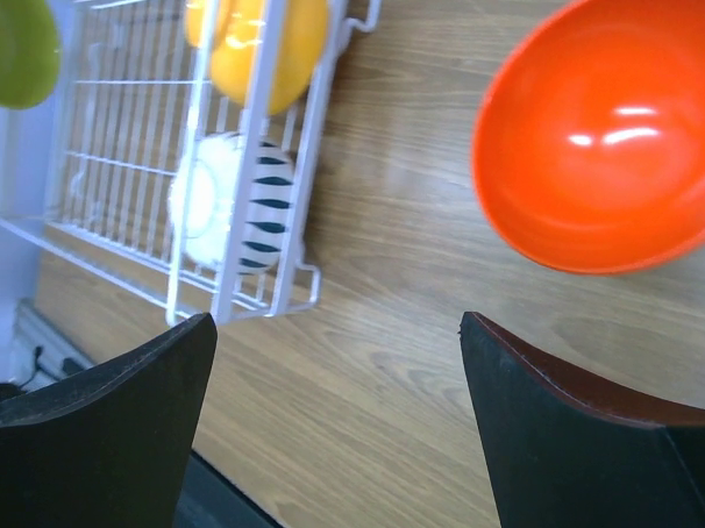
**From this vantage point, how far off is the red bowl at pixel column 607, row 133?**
19.1 centimetres

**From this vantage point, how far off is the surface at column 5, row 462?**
6.2 centimetres

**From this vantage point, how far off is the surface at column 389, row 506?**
34.4 centimetres

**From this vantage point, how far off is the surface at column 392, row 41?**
34.0 centimetres

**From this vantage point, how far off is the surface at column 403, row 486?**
33.7 centimetres

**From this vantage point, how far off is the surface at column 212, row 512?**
46.3 centimetres

